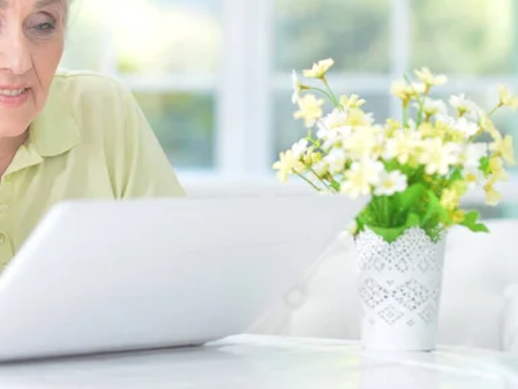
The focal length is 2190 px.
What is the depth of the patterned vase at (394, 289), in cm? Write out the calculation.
Edge pixels: (410, 228), (410, 351)
Actual size: about 10.8 cm
Apparent size = 351 - 228 = 123 px
Depth = focal length * actual size / apparent size = 2190 * 10.8 / 123 = 192.3 cm
